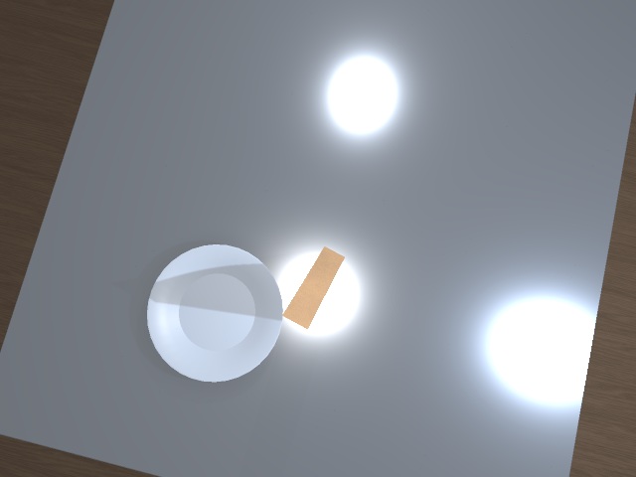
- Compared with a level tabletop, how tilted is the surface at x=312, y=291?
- 51°
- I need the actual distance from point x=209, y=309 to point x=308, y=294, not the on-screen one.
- 21cm
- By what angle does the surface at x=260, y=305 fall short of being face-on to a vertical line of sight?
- 19°
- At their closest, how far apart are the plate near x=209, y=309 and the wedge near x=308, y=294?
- 1cm
